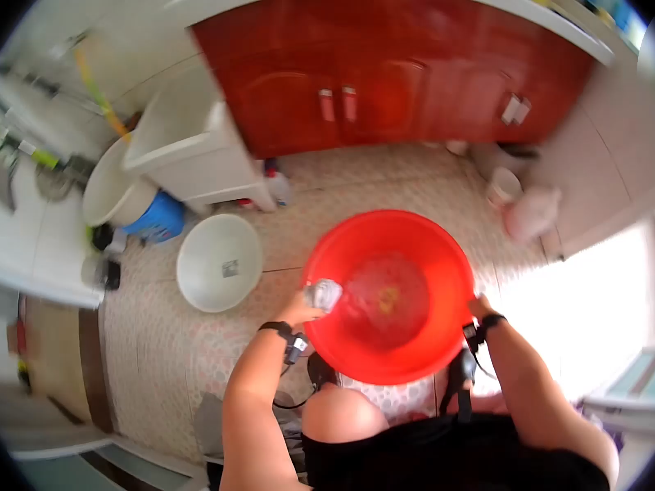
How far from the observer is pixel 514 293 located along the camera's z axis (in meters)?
0.738

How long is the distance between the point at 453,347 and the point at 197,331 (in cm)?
86.5

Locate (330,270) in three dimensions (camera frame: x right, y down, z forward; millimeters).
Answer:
(8, 73, 738)

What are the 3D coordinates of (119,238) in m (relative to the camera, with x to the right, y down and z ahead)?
(-1.009, -0.033, 0.907)

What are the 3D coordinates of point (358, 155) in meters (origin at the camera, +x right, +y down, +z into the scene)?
(0.128, -0.373, 0.992)

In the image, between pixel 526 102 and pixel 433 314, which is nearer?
pixel 526 102

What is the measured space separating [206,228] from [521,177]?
122.7cm

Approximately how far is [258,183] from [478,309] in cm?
73.4

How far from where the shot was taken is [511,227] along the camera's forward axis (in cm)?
82.0

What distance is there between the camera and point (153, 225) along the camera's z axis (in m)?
0.814

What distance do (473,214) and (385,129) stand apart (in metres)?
0.519

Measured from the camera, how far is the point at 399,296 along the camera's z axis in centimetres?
77.7

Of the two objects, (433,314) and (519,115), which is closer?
(519,115)

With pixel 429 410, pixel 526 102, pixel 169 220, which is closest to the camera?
pixel 526 102

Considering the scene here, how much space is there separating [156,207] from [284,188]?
494mm

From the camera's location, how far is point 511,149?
719mm

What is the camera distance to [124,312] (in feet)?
2.846

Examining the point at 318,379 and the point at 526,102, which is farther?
the point at 318,379

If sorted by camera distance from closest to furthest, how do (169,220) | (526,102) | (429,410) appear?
(526,102) → (429,410) → (169,220)

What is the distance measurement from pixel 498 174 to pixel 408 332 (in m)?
0.702

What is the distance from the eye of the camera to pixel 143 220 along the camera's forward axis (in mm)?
769

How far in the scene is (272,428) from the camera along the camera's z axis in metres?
0.271

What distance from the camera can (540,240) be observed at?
2.512ft
